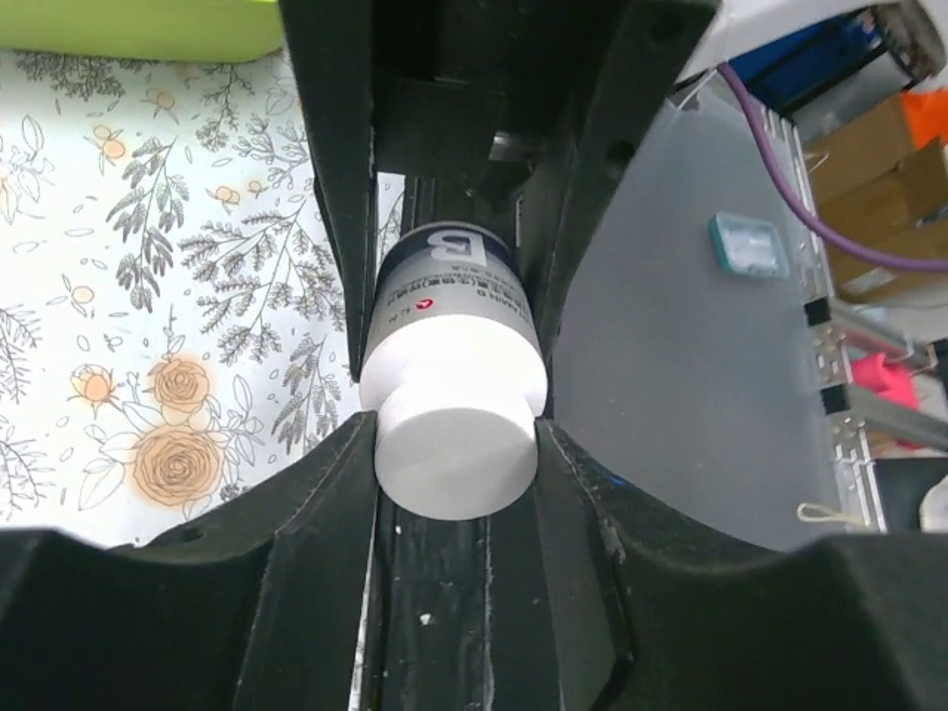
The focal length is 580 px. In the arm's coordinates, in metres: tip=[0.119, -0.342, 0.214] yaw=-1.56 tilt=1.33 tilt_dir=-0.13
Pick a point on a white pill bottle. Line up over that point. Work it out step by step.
White pill bottle: at (452, 369)
Spot straight below the gripper: (457, 431)
Error right in the picture ~ -0.011 m
Error up in the picture ~ 0.008 m
Picture right, in the arm's axes = (cos(yaw), sin(yaw)) = (cos(-1.56), sin(-1.56)) = (0.011, -1.000)
Picture up, in the arm's axes = (-sin(yaw), cos(yaw)) = (1.000, 0.011)
Move = error right * picture right + error up * picture up = -0.011 * (0.011, -1.000) + 0.008 * (1.000, 0.011) = (0.008, 0.011) m
Target = tip + move = (0.119, -0.342) + (0.008, 0.011) = (0.127, -0.331) m
Length of the move = sqrt(0.008**2 + 0.011**2) = 0.014 m
Lined up before moving (within 0.02 m)? 0.014 < 0.02, so yes
